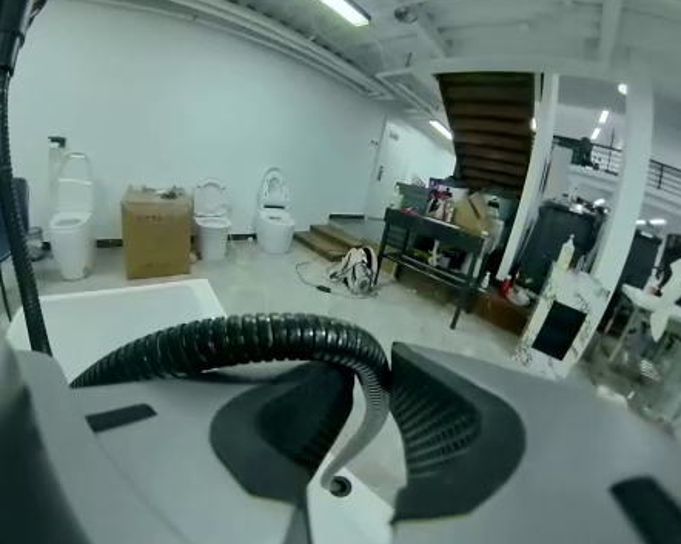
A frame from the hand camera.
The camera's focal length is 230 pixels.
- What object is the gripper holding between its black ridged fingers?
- It doesn't appear to be holding any object.
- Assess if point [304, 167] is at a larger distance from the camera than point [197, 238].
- yep
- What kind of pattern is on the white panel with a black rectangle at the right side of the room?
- Dark marble-like veining
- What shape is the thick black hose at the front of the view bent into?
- It is bent into an arch that curves downward at its right end.
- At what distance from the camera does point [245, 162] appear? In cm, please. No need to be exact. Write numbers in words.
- two hundred fifty-four centimetres
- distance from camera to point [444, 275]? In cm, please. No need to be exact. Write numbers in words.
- two hundred ten centimetres
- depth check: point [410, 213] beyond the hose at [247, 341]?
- yep
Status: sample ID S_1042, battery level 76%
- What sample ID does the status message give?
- The sample ID is S_1042.
